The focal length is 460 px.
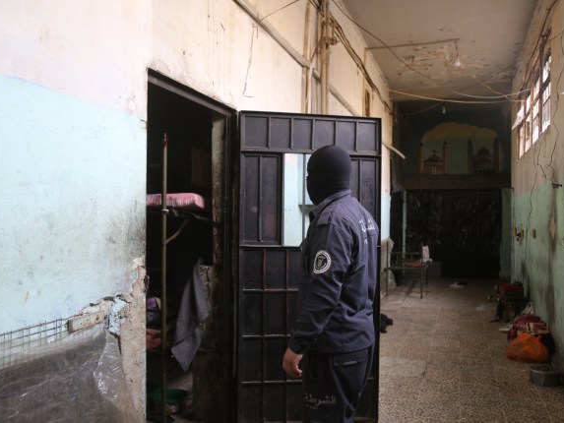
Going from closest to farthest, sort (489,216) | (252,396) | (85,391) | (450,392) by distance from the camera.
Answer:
(85,391) < (252,396) < (450,392) < (489,216)

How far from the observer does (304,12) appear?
429 centimetres

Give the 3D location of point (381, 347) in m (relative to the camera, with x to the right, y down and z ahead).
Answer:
(1.08, 1.47, 4.96)

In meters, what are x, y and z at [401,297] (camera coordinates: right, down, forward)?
(2.11, 1.53, 8.13)

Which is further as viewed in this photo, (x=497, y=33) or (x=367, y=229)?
(x=497, y=33)

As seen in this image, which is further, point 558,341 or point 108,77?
point 558,341

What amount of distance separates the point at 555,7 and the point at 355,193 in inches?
133

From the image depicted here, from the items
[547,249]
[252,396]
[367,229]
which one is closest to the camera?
[367,229]

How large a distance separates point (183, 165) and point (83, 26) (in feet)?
7.08

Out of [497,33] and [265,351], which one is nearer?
[265,351]

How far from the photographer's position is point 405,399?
355 cm

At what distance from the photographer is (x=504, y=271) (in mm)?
10550

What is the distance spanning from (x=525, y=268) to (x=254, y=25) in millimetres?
5624

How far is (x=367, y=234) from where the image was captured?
219cm

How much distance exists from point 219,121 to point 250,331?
54.8 inches

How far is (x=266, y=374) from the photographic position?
3.04 m

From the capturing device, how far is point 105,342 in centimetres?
189

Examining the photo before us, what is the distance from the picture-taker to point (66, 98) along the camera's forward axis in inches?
66.4

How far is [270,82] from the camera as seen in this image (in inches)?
140

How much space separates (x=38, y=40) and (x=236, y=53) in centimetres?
158

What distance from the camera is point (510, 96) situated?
29.2 ft

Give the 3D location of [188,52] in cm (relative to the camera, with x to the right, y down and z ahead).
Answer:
(-50, -85, 247)

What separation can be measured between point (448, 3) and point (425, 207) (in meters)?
6.34
